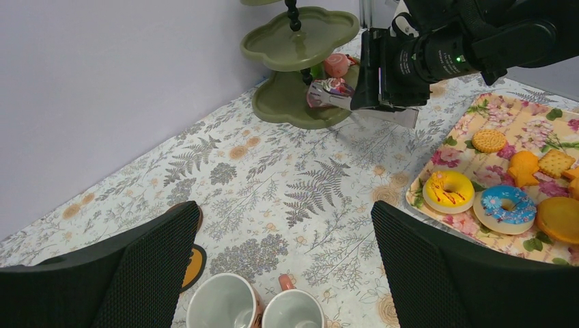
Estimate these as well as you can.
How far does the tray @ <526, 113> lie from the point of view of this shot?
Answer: Roughly 51.0 cm
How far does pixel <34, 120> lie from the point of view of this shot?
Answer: Roughly 54.0 cm
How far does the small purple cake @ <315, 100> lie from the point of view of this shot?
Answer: Roughly 59.9 cm
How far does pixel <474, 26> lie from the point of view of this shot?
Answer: Roughly 25.6 cm
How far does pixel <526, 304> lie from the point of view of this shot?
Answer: Roughly 5.6 cm
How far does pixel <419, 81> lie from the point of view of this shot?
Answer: Roughly 34.7 cm
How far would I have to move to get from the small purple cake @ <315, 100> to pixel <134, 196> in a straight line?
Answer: Roughly 42.9 cm
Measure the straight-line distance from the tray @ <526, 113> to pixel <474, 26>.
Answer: Roughly 35.8 cm
